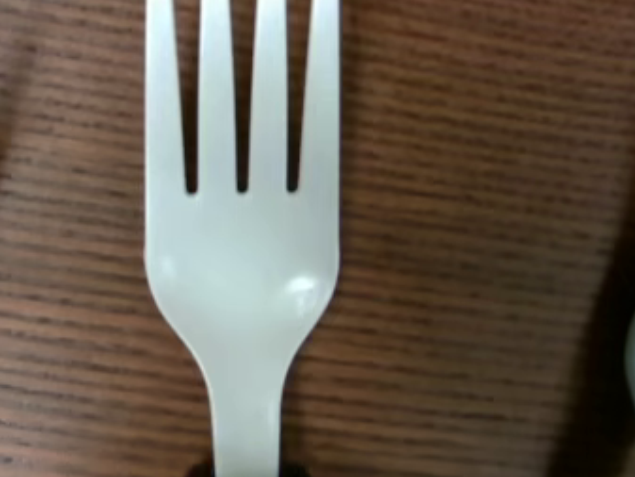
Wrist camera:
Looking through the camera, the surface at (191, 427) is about 9.3 cm away.
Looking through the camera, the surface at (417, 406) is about 9.8 cm away.
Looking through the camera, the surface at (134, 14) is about 8.3 cm away.
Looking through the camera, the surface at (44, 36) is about 8.1 cm away.
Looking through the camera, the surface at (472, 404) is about 9.9 cm away.
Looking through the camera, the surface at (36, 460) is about 9.0 cm away.
